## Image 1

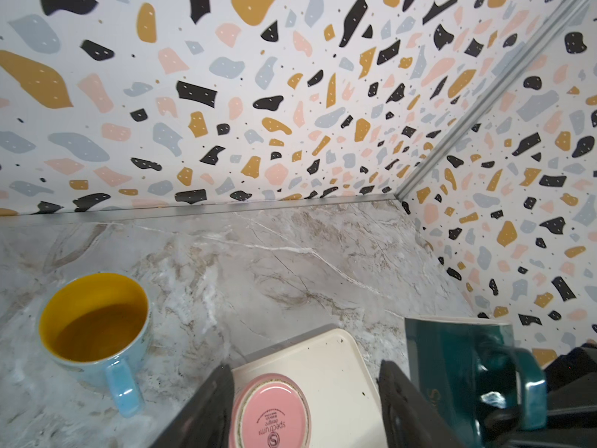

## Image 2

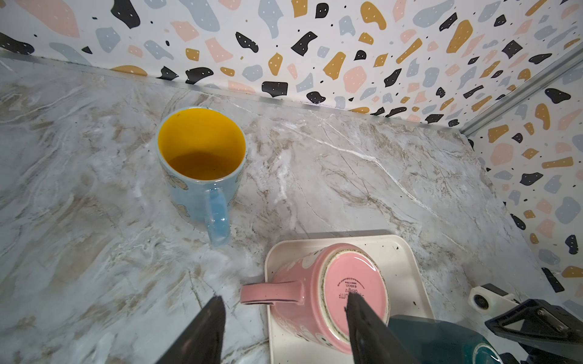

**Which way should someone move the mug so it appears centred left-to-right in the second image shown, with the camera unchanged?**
Right.

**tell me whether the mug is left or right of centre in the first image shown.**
Left.

